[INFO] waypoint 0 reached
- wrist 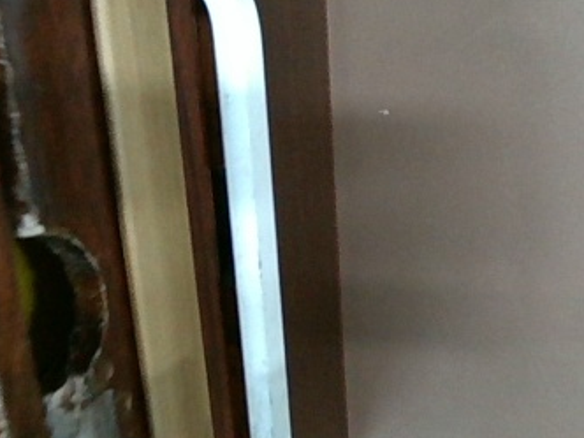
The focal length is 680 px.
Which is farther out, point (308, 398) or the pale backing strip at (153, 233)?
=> Point (308, 398).
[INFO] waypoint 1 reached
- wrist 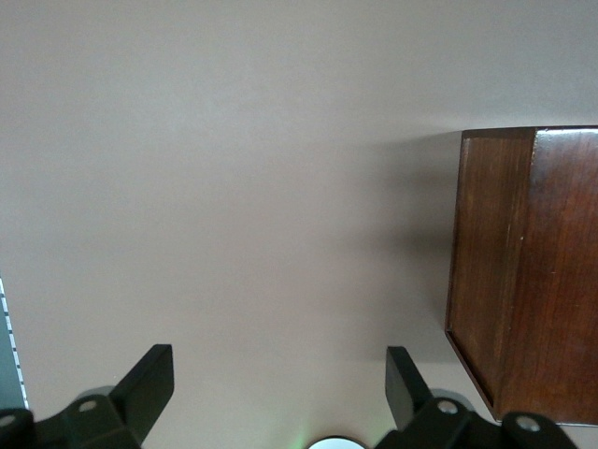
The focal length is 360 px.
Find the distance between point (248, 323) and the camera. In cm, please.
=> About 66.8 cm.
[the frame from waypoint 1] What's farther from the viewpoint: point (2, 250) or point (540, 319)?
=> Point (2, 250).
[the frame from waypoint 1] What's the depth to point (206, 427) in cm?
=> About 73.2 cm.
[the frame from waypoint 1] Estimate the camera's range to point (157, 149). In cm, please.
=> About 60.4 cm.
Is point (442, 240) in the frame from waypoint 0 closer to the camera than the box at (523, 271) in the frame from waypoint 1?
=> Yep.
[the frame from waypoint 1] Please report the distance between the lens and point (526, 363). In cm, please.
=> About 41.3 cm.
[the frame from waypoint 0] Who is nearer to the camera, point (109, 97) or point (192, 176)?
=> Point (109, 97).
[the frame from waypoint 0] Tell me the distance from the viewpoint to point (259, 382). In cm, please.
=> About 19.2 cm.
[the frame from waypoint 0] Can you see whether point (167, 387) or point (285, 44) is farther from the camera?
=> Point (285, 44).
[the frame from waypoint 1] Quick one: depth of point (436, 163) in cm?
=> About 57.2 cm.
